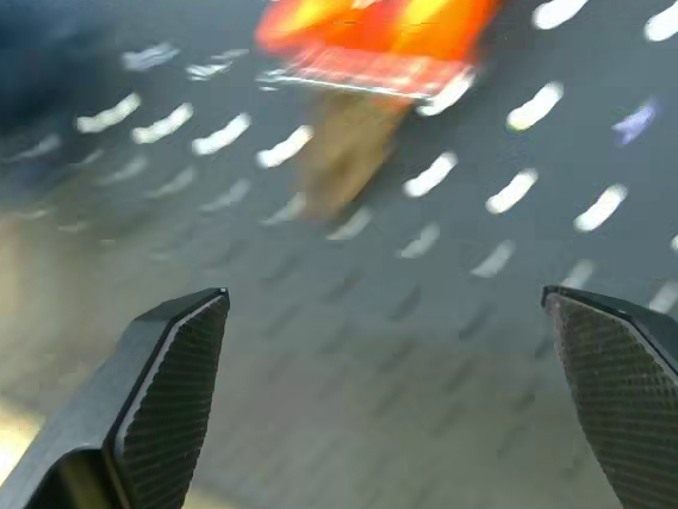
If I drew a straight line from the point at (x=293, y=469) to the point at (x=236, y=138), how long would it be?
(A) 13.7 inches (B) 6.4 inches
B
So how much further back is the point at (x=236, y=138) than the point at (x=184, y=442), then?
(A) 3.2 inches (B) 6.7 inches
A
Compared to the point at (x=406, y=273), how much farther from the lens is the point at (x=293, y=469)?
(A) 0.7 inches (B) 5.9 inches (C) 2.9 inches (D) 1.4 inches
C
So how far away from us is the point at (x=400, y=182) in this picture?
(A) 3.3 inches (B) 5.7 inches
B
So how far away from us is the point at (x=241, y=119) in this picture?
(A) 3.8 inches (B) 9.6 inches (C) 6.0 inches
C
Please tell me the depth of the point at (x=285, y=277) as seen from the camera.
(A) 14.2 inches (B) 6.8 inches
B
